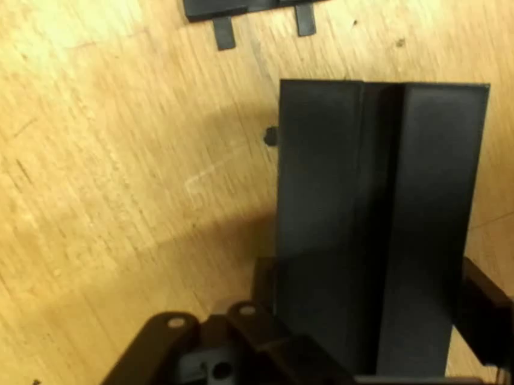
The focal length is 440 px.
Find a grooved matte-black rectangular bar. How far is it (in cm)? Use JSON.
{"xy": [443, 110], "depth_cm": 13.2}
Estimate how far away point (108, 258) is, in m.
0.21
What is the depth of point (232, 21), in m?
0.19
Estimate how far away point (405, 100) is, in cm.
13.1
